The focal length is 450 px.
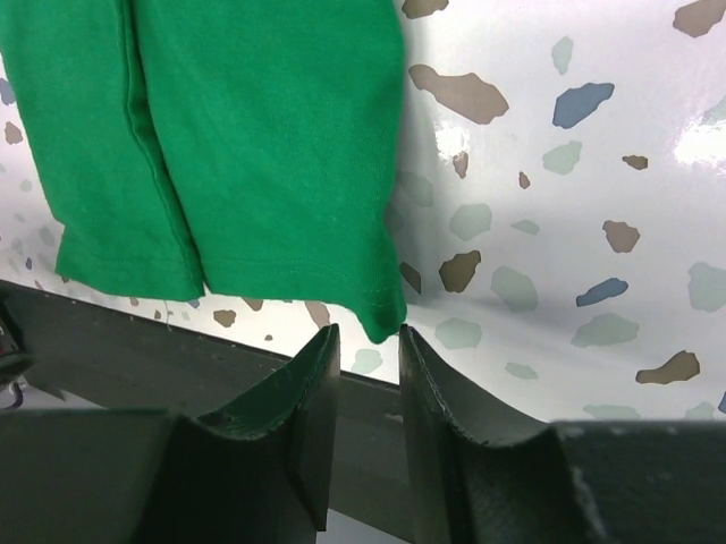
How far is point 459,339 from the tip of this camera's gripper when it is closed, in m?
0.04

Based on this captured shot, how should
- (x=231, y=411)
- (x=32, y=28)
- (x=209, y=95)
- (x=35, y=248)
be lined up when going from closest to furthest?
(x=231, y=411)
(x=209, y=95)
(x=32, y=28)
(x=35, y=248)

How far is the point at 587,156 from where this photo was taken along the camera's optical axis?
122 mm

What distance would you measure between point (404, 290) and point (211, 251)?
0.09m

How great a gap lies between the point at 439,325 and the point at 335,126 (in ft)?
0.28

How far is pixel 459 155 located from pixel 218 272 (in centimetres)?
12.6

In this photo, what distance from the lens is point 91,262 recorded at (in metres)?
0.24

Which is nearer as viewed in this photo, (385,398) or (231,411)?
(231,411)

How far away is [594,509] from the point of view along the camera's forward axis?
29 millimetres

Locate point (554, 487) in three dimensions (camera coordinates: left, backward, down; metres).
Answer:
(-0.013, -0.032, 0.015)

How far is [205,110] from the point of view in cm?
16.5

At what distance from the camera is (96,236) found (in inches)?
9.05

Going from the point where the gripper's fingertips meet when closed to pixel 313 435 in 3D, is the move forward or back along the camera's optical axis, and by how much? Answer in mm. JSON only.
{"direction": "back", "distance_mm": 65}

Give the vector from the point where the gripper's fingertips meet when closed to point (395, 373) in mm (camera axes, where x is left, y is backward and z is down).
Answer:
(-12, -51, 24)

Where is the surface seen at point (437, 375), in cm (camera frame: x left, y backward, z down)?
(-1.4, -9.6, 2.1)

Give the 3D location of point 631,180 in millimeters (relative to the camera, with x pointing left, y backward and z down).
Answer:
(-70, -120, -27)

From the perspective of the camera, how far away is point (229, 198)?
0.18 meters

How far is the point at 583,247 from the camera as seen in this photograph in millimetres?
134

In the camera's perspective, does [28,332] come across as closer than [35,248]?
No

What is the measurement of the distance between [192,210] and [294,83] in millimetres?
82

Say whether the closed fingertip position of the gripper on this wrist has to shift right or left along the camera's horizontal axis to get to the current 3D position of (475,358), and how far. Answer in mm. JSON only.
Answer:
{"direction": "right", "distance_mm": 42}

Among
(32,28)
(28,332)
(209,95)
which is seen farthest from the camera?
(28,332)

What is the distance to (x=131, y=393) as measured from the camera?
1.121 feet

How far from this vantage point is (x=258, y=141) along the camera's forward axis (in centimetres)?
15.7

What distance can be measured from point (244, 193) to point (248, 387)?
12.8cm

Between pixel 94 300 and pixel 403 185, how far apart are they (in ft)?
0.85

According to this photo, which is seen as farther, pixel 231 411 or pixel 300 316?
pixel 300 316
